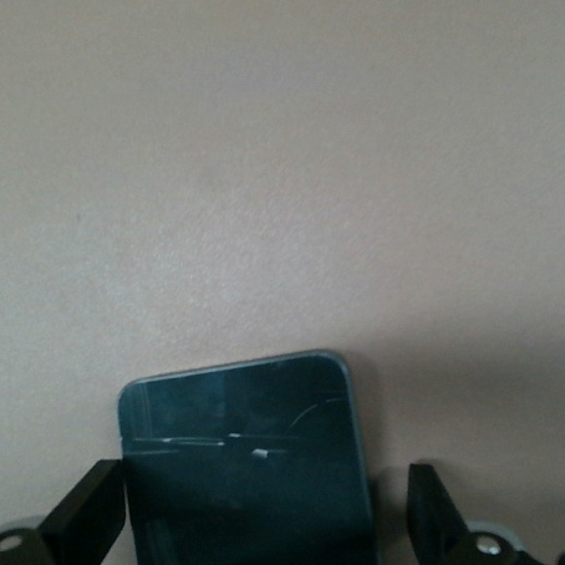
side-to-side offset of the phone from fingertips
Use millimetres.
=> left 7
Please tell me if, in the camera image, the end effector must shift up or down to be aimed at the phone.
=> up
